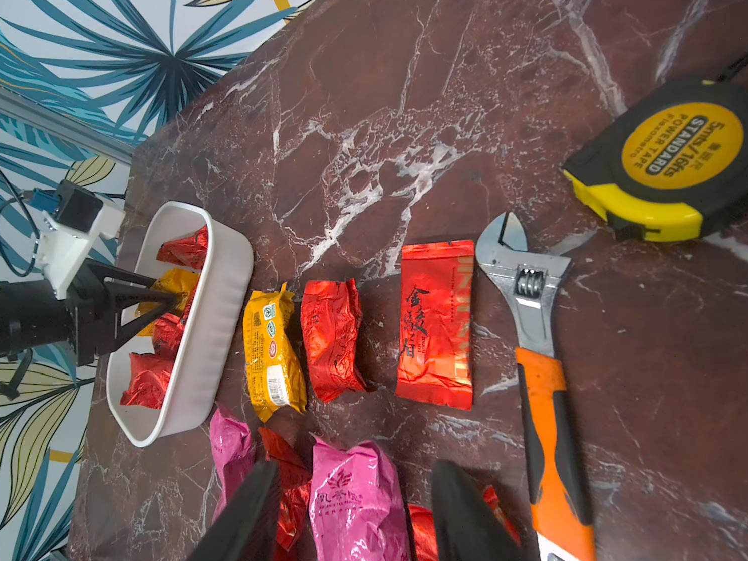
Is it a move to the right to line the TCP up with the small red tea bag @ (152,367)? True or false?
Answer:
false
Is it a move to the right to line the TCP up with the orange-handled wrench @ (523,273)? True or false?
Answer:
true
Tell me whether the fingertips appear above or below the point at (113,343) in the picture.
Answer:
below
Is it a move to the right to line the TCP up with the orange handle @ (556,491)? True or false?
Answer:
true
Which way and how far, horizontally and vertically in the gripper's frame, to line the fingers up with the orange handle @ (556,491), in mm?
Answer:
108 mm to the right; 85 mm down
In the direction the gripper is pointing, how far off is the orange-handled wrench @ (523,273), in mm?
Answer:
133 mm
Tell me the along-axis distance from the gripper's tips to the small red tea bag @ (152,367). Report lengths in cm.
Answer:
24.6 cm
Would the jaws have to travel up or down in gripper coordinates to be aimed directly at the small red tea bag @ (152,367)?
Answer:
down
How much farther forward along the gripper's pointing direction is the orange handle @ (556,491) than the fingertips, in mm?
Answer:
54 mm
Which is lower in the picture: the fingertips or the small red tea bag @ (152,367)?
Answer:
the fingertips
